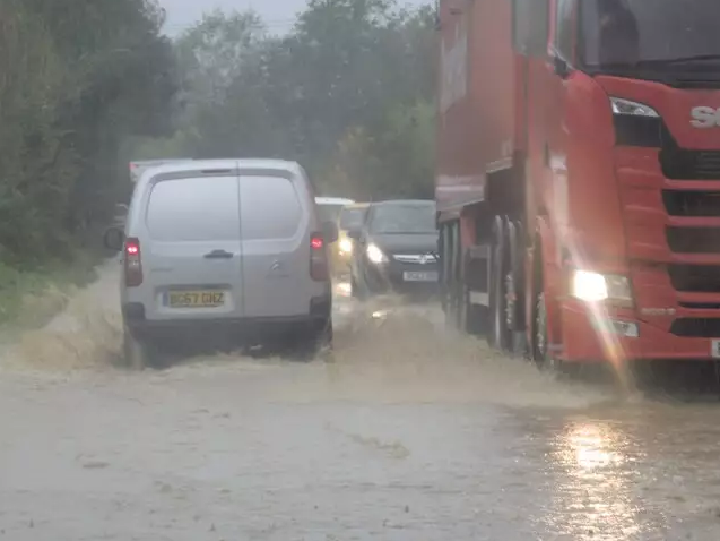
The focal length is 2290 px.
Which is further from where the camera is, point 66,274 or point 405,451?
point 66,274

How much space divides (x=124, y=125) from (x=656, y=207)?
153 feet

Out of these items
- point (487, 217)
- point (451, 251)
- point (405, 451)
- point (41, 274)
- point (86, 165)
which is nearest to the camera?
point (405, 451)

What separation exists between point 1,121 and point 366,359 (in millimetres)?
26460

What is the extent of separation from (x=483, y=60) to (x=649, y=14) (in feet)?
18.5

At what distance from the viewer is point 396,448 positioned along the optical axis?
13.2m

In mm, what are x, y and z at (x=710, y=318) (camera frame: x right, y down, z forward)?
(2306, 316, 15016)

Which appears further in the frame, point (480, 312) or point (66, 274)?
point (66, 274)

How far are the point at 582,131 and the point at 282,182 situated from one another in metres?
5.30

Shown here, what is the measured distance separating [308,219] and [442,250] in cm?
610

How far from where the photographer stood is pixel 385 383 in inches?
693

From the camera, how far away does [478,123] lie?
20592 mm

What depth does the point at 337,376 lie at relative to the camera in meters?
18.2

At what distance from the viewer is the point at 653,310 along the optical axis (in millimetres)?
15016

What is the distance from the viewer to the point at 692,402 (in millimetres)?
15790

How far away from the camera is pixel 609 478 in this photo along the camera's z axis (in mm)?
11849

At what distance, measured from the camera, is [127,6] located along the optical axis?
58.0 m

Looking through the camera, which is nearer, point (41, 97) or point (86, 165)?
point (41, 97)

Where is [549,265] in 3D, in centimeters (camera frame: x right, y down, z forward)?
(132, -4, 1584)

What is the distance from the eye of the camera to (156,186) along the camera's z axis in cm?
1965

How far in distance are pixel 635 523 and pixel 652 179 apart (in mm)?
4820

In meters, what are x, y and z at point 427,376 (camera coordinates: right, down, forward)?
(0.53, 0.83, 18.01)

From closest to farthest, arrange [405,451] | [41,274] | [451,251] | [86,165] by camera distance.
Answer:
[405,451] → [451,251] → [41,274] → [86,165]
